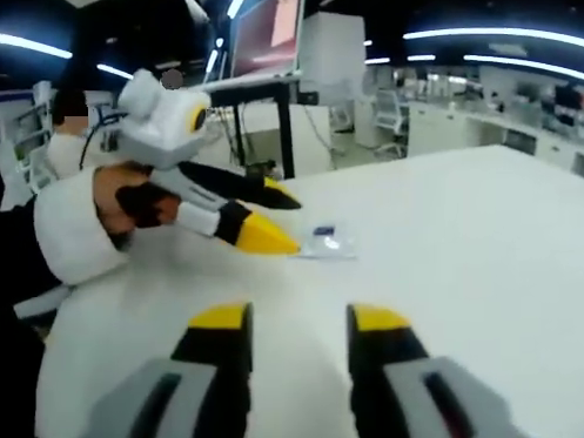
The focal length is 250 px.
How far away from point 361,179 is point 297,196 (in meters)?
0.12

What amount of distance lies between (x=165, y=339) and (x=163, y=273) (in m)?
0.08

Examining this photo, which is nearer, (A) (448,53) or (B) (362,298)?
(B) (362,298)

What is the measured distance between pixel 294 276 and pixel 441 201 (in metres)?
0.24

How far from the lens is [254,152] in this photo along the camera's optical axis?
1.75 m

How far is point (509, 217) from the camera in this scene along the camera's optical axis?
241 mm

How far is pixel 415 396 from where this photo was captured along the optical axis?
47mm

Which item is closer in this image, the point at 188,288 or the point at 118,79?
the point at 188,288

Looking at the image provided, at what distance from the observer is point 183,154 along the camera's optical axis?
0.649ft

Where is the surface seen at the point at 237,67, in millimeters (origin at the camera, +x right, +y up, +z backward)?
(-161, 433, -602)

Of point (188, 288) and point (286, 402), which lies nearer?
point (286, 402)

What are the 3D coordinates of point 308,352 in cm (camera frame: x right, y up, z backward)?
(1.0, -8.7, -14.3)

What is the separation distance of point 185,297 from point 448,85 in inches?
207.17

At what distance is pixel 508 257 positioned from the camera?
0.18 m

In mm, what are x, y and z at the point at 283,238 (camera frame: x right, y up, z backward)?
(-7, -16, -199)

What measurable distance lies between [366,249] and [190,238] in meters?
0.19

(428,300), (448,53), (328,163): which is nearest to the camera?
(428,300)

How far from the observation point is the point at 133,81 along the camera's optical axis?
0.14m

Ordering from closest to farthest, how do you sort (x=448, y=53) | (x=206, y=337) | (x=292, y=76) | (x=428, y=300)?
(x=206, y=337)
(x=428, y=300)
(x=292, y=76)
(x=448, y=53)

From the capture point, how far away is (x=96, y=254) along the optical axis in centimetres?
18.4

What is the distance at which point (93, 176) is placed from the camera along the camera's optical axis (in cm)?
18.0

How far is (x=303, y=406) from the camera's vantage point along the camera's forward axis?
0.358 ft

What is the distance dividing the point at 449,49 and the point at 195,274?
5694mm
